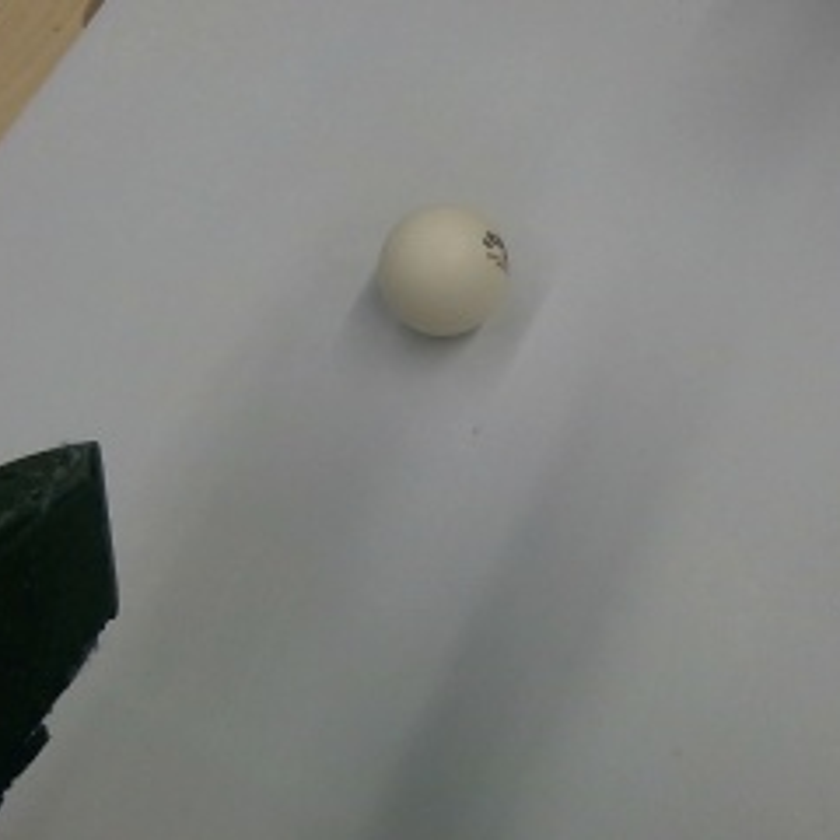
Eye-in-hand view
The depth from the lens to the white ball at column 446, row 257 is 22.5 centimeters.
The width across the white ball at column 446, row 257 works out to 3.8 centimeters.
